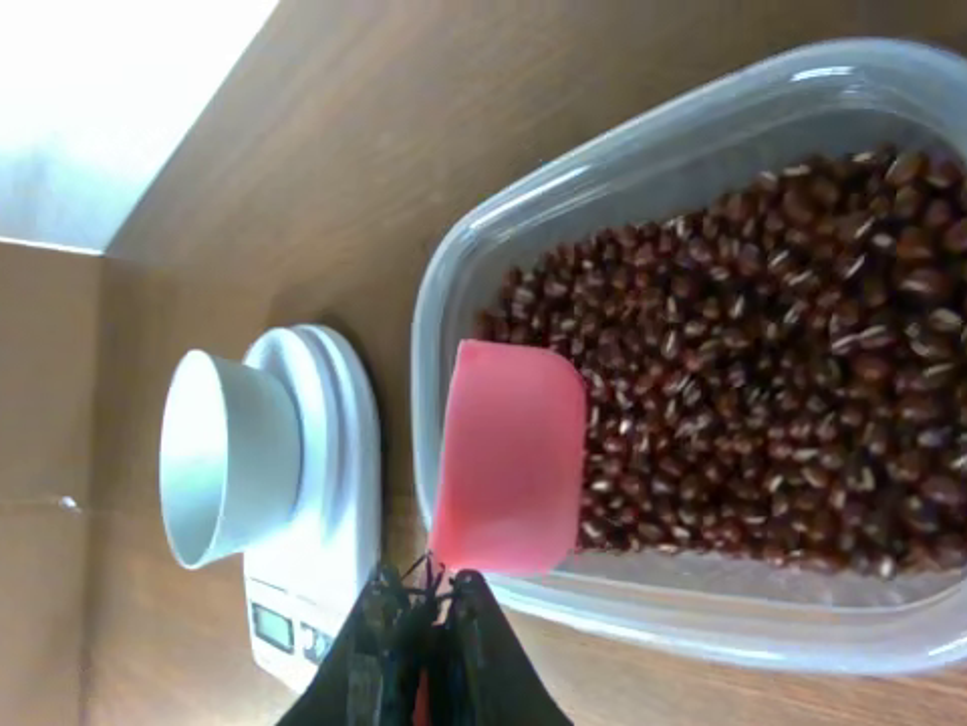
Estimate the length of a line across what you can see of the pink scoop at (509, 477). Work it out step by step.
Physical size ≈ 3.8 cm
Edge pixels: (499, 570), (525, 348)
Apparent size = √((525 − 499)² + (570 − 348)²) = 224 px
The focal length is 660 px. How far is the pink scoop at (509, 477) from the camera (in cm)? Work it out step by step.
Depth = focal length × physical size / apparent size = 660 × 3.8 / 224 = 11.2 cm
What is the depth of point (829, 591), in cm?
13.4
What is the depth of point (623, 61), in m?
0.251
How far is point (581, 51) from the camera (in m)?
0.270
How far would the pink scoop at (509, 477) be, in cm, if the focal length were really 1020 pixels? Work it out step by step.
Depth = focal length × physical size / apparent size = 1020 × 3.8 / 224 = 17.3 cm
